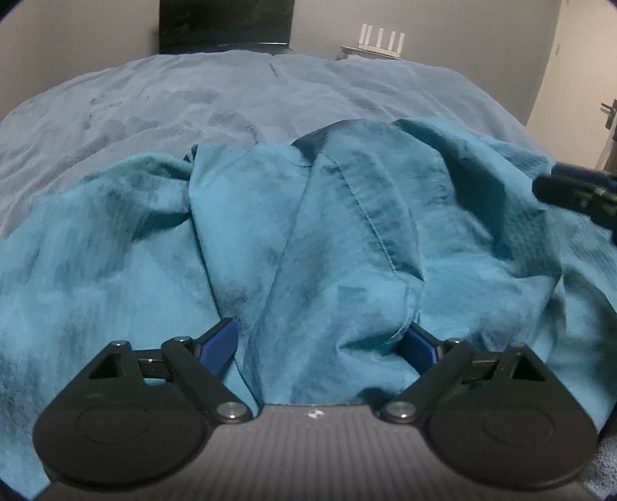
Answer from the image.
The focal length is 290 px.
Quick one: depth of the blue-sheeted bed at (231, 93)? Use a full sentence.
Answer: The distance from the camera to the blue-sheeted bed at (231, 93) comes out to 18.4 inches.
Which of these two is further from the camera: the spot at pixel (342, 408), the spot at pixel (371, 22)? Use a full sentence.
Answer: Comparing how far the spot at pixel (342, 408) and the spot at pixel (371, 22) are from the camera, the farther is the spot at pixel (371, 22).
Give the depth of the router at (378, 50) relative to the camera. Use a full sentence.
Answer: From where the picture was taken, the router at (378, 50) is about 58.2 inches away.
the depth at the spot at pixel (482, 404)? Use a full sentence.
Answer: The spot at pixel (482, 404) sits 2.1 inches from the camera.
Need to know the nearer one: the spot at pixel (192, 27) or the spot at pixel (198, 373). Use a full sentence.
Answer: Comparing the spot at pixel (192, 27) and the spot at pixel (198, 373), the smaller distance from the camera belongs to the spot at pixel (198, 373).
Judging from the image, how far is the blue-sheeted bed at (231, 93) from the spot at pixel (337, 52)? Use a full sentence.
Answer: Measured in 3D, the distance from the blue-sheeted bed at (231, 93) to the spot at pixel (337, 52) is 59.2 inches.
